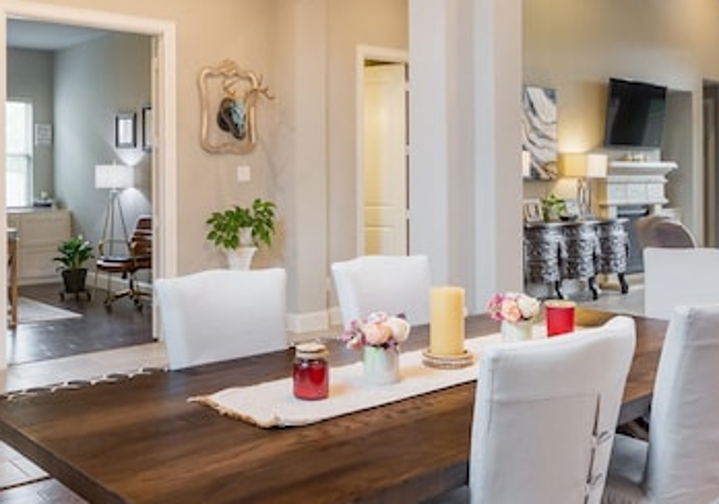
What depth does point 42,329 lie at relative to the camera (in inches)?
251

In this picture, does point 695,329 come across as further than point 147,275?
No

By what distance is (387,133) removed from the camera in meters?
7.22

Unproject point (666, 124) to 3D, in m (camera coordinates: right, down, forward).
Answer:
(4.12, -1.71, 10.83)

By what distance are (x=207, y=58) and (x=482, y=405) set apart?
16.4 feet

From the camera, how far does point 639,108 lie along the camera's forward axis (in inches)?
380

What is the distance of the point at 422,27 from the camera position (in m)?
4.85

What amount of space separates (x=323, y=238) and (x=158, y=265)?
4.51 feet

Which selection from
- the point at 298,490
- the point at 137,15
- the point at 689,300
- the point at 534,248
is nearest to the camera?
the point at 298,490

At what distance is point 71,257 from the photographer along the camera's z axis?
7981 mm

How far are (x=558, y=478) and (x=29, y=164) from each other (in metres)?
9.58

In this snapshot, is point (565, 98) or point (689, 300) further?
point (565, 98)

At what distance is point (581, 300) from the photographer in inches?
323

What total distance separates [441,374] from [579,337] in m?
0.71

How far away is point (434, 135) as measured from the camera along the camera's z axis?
482 cm

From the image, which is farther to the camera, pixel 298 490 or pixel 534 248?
pixel 534 248

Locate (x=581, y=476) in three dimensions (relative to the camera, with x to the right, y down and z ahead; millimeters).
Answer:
(419, 423, 1544)

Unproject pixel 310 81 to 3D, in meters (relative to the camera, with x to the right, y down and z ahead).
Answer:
(-0.39, -1.35, 6.26)

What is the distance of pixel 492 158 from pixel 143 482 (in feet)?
12.5

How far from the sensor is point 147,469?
147 cm

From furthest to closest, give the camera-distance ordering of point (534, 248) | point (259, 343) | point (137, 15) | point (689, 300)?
point (534, 248) > point (137, 15) > point (689, 300) > point (259, 343)

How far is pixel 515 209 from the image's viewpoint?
5066mm

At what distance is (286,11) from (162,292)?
432 cm
